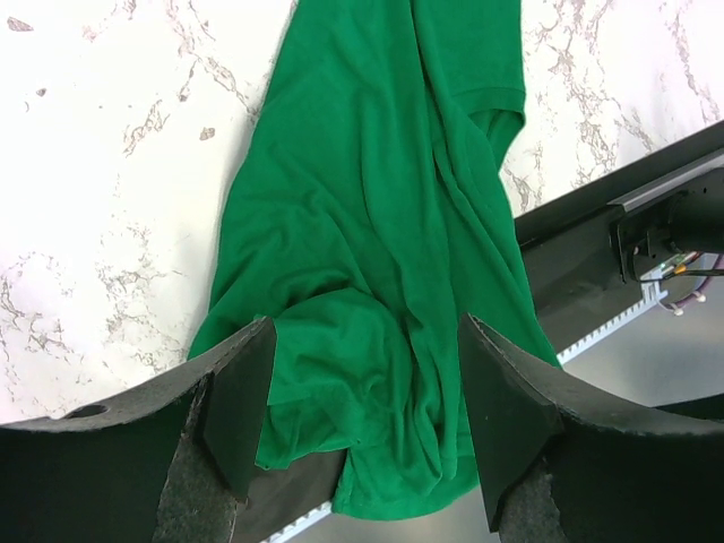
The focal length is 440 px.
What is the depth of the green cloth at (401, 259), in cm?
33.5
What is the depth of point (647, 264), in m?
0.467
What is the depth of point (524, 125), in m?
0.382
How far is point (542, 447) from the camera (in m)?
0.078
